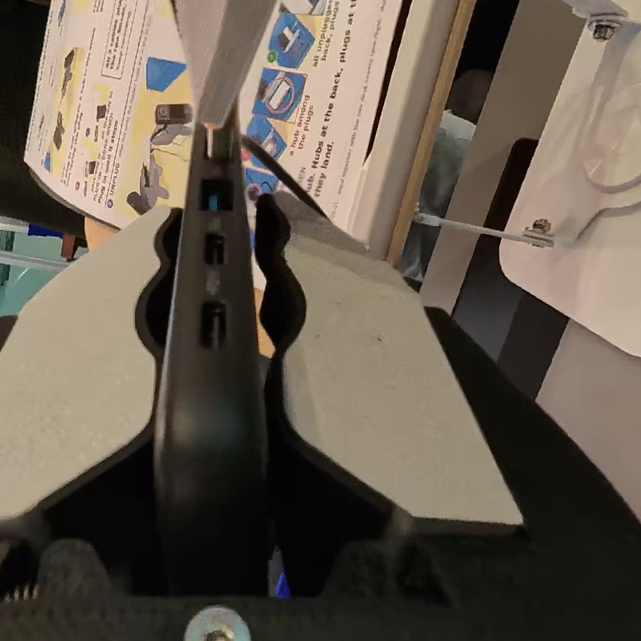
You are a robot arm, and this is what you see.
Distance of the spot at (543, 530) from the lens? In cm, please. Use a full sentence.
In camera coordinates, the spot at (543, 530) has a depth of 7.0 centimeters.
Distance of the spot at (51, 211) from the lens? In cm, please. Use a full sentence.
In camera coordinates, the spot at (51, 211) has a depth of 74.6 centimeters.
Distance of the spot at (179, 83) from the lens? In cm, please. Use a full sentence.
In camera coordinates, the spot at (179, 83) has a depth of 33.2 centimeters.
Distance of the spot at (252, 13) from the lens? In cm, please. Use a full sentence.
In camera coordinates, the spot at (252, 13) has a depth of 7.8 centimeters.
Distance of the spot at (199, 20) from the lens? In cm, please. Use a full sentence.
In camera coordinates, the spot at (199, 20) has a depth of 8.2 centimeters.
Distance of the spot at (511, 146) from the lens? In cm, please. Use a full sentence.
In camera coordinates, the spot at (511, 146) has a depth of 47.6 centimeters.
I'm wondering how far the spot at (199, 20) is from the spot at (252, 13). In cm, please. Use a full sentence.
The actual distance between the spot at (252, 13) and the spot at (199, 20) is close to 1.0 centimeters.
